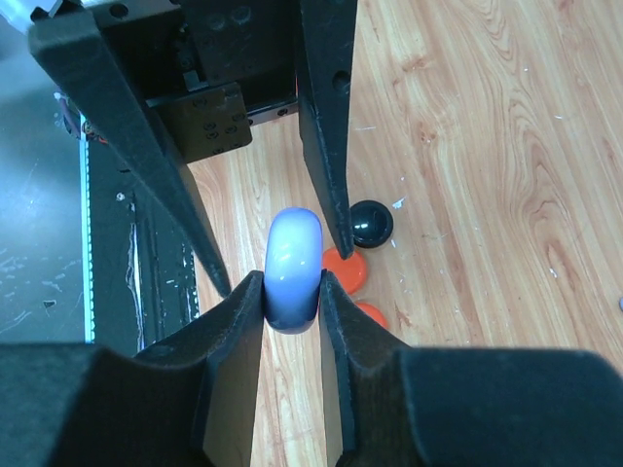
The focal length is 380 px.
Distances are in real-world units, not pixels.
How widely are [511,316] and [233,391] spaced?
34.4 centimetres

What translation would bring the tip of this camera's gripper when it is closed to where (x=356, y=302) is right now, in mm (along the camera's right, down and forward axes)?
(54, 51, 228)

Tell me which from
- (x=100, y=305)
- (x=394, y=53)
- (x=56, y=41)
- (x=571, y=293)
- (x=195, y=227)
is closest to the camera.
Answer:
(x=56, y=41)

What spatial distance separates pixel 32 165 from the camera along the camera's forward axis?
1.519 feet

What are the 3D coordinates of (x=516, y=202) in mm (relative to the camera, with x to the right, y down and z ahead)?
(209, -28, 378)

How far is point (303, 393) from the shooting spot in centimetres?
36.3

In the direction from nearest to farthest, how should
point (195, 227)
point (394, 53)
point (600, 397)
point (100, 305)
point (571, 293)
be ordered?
point (600, 397)
point (195, 227)
point (571, 293)
point (100, 305)
point (394, 53)

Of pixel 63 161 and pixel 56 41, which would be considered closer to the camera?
pixel 56 41

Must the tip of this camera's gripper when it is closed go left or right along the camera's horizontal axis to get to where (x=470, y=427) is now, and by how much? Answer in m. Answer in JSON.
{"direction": "right", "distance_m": 0.019}

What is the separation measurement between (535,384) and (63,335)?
1.578 ft

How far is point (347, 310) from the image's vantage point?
0.101 meters

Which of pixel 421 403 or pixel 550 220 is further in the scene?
pixel 550 220

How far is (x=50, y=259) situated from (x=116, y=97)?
39.3 cm

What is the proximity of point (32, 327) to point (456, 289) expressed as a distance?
453mm

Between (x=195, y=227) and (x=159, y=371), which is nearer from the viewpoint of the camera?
(x=159, y=371)

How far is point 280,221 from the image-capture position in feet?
0.461

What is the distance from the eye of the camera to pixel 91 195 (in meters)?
0.442

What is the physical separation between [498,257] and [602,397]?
1.225 feet

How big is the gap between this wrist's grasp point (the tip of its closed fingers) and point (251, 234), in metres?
0.265

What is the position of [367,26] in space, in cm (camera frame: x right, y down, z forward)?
(7.0, -24.4, 44.9)

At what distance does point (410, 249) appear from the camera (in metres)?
0.382

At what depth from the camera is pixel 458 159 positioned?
0.397 m

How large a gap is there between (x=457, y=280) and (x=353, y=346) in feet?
1.060

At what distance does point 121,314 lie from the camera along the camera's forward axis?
0.403 m

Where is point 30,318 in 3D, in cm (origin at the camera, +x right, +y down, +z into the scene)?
(-30.9, 9.7, 41.6)

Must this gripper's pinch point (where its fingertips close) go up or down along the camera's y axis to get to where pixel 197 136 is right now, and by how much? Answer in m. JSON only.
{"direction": "up", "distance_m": 0.064}

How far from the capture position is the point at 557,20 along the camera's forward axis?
419 mm
